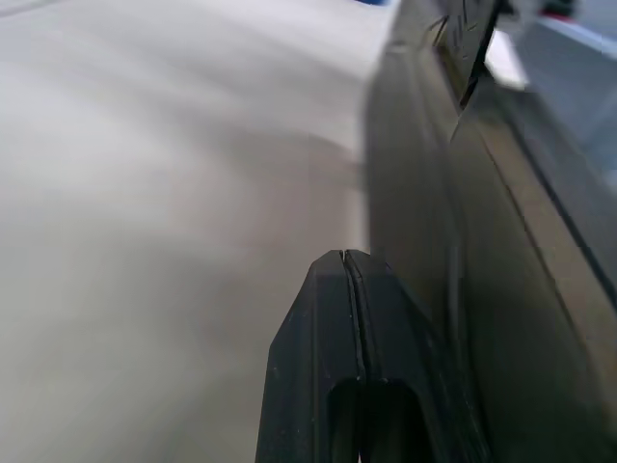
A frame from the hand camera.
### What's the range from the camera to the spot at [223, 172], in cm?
roughly 17.0 centimetres

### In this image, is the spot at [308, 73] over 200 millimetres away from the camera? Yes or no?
yes

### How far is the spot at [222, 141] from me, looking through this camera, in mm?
roughly 185 millimetres

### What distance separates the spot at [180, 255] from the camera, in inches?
roughly 5.2 inches

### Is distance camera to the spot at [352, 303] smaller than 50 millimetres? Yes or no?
no

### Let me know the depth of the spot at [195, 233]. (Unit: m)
roughly 0.141 metres

